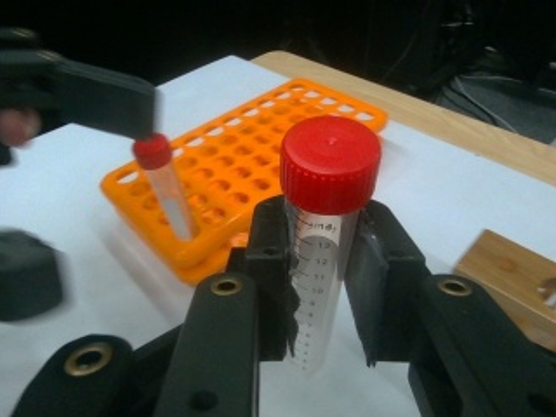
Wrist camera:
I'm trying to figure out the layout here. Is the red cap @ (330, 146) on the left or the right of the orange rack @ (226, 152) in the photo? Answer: right
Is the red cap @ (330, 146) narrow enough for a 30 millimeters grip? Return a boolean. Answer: true
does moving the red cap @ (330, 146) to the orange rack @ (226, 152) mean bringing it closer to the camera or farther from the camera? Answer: farther
